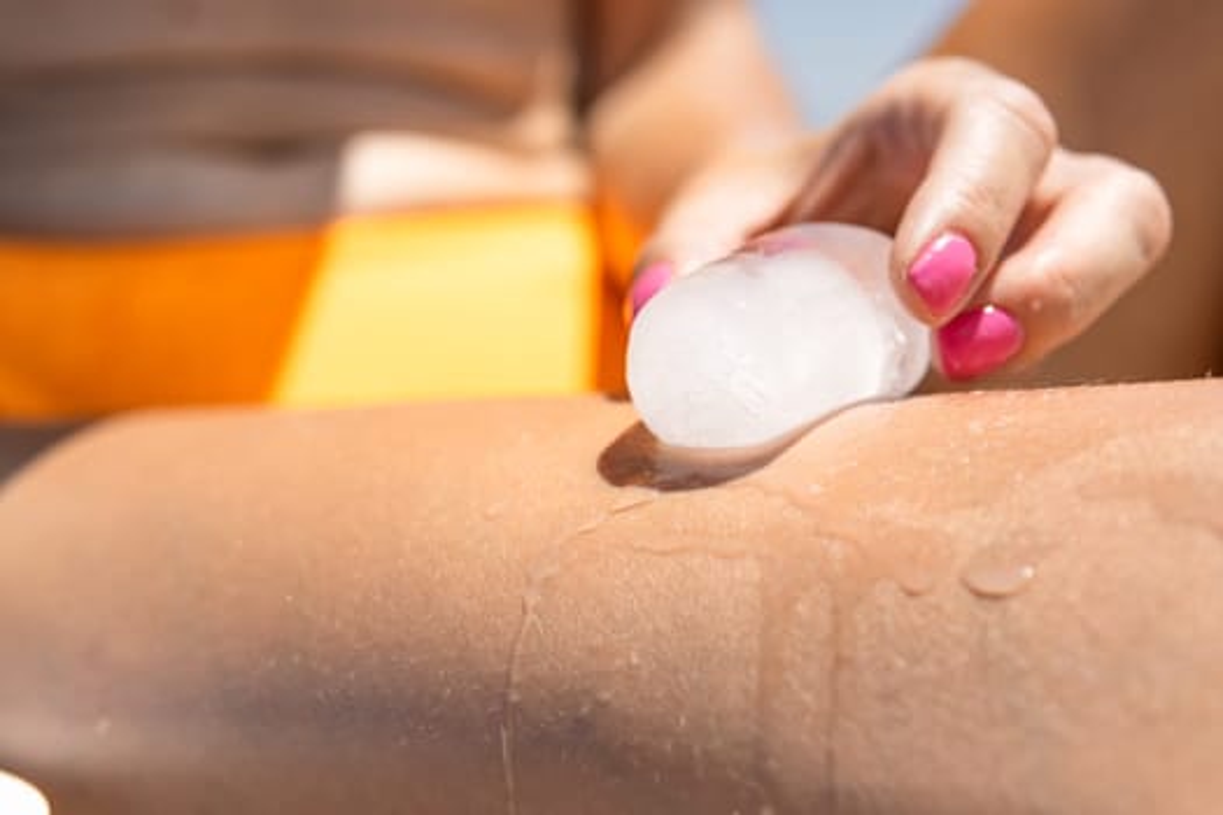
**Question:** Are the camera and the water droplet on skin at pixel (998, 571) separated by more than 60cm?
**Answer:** no

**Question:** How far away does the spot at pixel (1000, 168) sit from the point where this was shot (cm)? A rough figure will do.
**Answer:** 39cm, roughly.

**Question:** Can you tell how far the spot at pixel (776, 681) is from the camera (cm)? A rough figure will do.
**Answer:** Its depth is about 32cm.

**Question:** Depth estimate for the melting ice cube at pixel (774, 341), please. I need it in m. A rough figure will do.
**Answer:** The camera is 0.36m from the melting ice cube at pixel (774, 341).

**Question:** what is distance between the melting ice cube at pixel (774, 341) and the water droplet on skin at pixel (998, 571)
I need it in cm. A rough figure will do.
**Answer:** I'd say 6cm.

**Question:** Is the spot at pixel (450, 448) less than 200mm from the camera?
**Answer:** no

